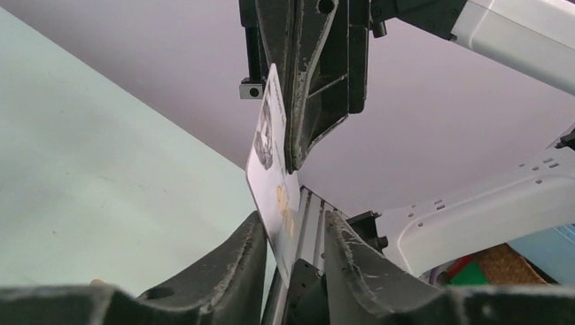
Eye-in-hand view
Question: Determine whether the surface at (512,261) is located at a distance greater than 0.4 metres from the camera.
Answer: Yes

Question: What distance separates the surface at (472,135) from the camera? (Unit: m) A rough figure will do. Digits only.
Answer: 0.64

Question: how far behind the surface at (442,224), depth-wise, is the surface at (82,171)? (Unit: m) A rough figure will do. Digits only.
Answer: 0.09

Question: what is distance of the surface at (231,105) to the camera
(Unit: m) A rough figure will do. Digits only.
Answer: 0.68

Question: How much farther away does the surface at (103,164) sit than the surface at (442,250)? (Unit: m) A rough figure will do. Digits only.
Answer: 0.11

